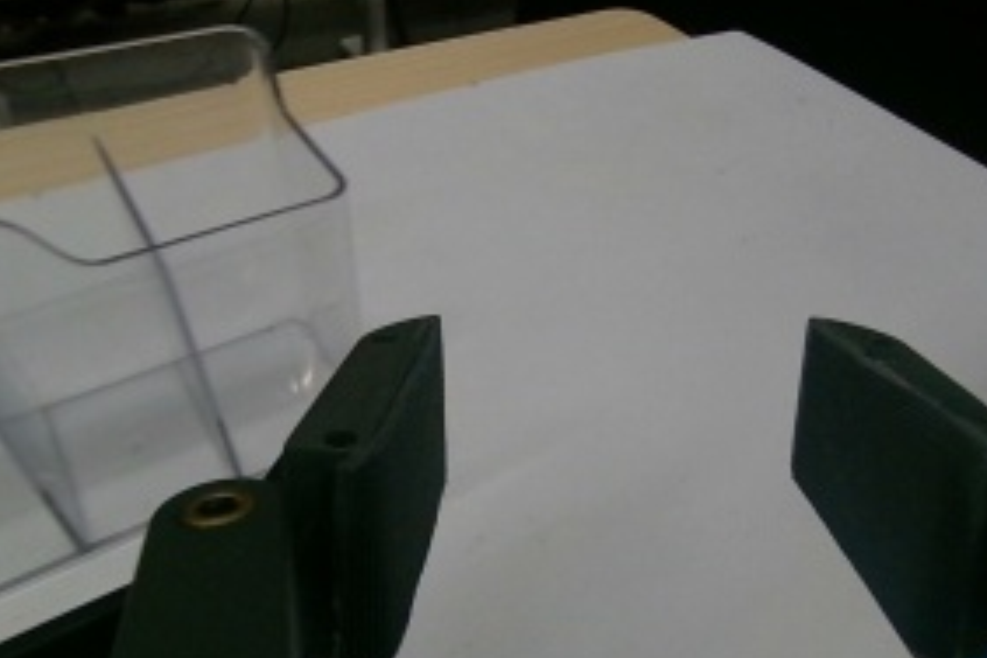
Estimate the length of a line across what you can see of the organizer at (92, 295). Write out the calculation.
Actual size ≈ 12.1 cm
Edge pixels: (50, 57), (102, 545)
Size in pixels = √((102 - 50)² + (545 - 57)²) = 491 px
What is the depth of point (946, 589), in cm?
7.8
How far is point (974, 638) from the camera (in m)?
0.077
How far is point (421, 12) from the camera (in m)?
1.929
